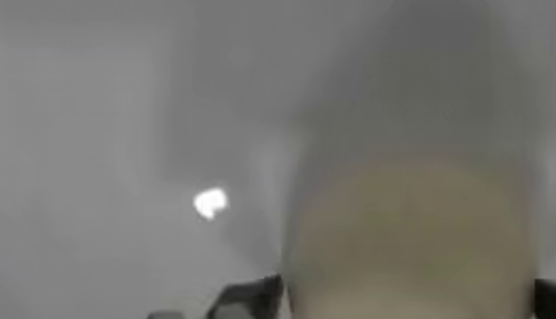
Operator: I'd like the distance from the camera to point (206, 256). Answer in inches. Just the number.
Robot: 9.7
Operator: Say how far point (24, 233) is from point (225, 43). Answer in inches. Just the number.
Robot: 3.6
Operator: How far away does point (337, 15) sit from the point where this was shot? Answer in inches. Just the number.
Robot: 9.2
